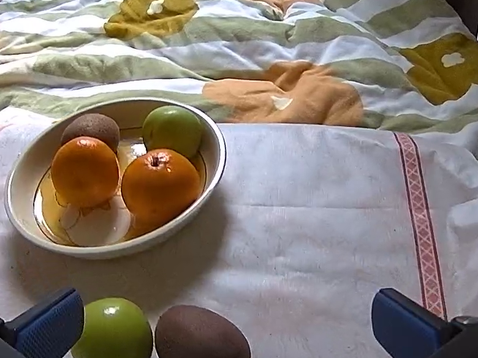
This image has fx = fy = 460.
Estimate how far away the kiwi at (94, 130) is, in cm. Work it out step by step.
Actual size ≈ 5.4 cm
Edges: (65, 126), (120, 135)
Size in pixels = √((120 - 65)² + (135 - 126)²) = 56 px
Depth = focal length · actual size / size in pixels = 460 · 5.4 / 56 = 44.4 cm
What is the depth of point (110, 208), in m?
0.396
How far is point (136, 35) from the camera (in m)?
1.023
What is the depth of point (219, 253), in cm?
35.8
